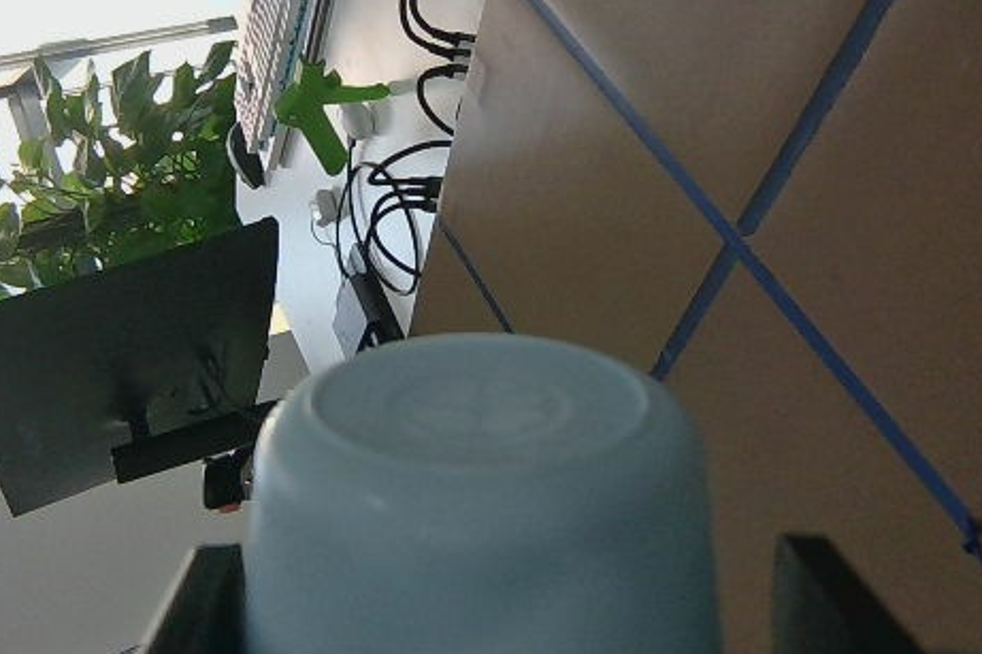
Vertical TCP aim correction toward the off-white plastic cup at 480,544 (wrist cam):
up
